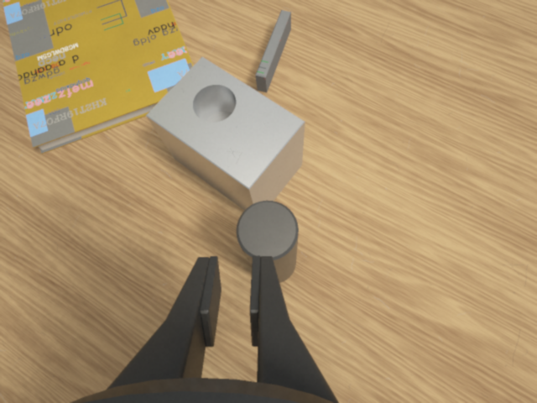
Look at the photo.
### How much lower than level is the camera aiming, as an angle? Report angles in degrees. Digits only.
71

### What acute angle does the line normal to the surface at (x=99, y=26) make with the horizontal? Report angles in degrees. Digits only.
90

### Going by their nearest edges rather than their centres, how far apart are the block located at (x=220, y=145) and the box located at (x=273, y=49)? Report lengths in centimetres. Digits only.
3

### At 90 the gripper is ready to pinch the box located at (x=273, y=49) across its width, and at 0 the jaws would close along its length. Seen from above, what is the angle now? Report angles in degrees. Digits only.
71

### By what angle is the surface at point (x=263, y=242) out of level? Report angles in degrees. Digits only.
0

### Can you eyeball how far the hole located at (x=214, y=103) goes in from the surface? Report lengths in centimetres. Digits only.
3

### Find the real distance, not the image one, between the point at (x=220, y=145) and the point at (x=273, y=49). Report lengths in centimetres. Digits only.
10

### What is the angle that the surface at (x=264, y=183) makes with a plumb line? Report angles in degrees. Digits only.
0

